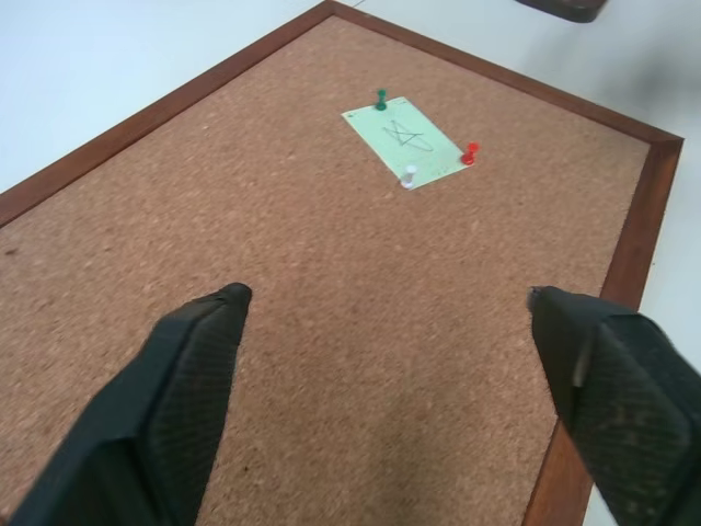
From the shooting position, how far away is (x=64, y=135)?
0.26 m

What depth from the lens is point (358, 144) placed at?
0.26 metres

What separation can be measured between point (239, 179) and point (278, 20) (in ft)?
0.62

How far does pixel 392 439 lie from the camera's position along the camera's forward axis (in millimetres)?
166

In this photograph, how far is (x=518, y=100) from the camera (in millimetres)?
308

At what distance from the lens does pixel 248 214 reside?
225mm

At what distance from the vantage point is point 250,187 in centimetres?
23.6

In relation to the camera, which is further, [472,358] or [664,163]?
[664,163]

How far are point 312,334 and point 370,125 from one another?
0.15 meters

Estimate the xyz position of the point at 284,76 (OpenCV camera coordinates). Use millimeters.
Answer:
(-46, -132, 300)

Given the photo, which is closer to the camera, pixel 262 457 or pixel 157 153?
pixel 262 457

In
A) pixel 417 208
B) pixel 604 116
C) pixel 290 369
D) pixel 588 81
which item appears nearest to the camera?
pixel 290 369

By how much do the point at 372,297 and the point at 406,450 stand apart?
0.226ft

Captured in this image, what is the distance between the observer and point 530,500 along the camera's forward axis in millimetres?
157

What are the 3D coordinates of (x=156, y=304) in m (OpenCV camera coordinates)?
(-0.087, 0.018, 0.191)

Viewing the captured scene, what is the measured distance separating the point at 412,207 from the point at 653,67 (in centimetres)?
29.8

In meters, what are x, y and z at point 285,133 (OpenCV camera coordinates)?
(-0.040, -0.081, 0.265)

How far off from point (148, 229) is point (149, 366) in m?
0.17

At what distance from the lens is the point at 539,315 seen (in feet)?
0.32

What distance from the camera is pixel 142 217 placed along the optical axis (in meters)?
0.22

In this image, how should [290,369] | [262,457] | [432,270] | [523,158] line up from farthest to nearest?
[523,158]
[432,270]
[290,369]
[262,457]

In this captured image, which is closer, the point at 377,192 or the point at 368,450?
the point at 368,450

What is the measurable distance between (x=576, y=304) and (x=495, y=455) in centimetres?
10.6
